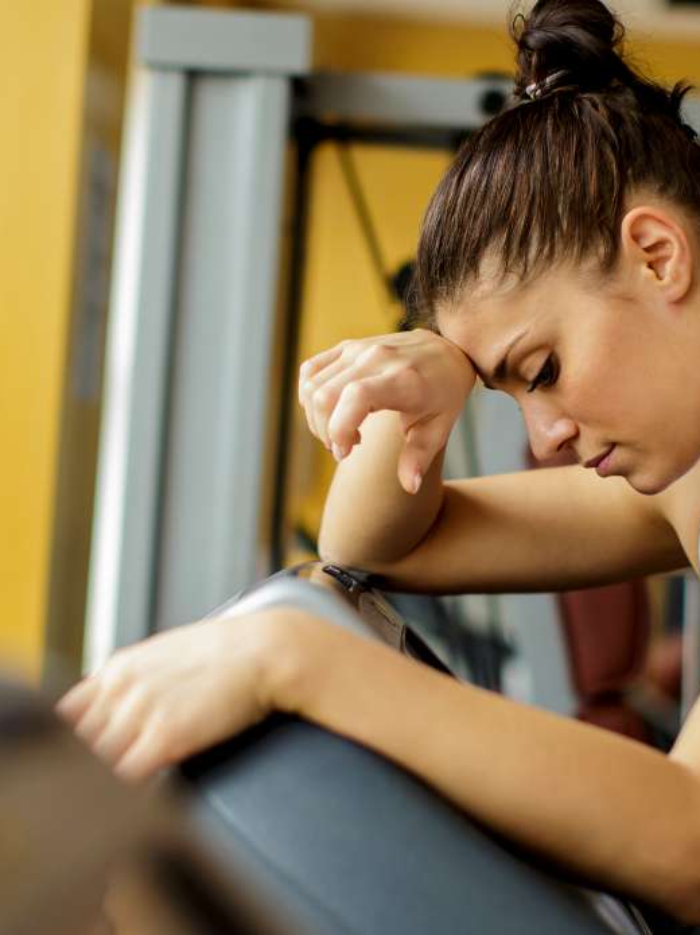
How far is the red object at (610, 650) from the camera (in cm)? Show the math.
Edge pixels: (609, 584), (634, 738)
True size ≈ 22.5 cm
Size in the image = √((634 − 609)² + (738 − 584)²) = 156 px
Focal length ≈ 1370 px
Distance = focal length × true size ÷ size in the image = 1370 × 22.5 ÷ 156 = 197.6 cm
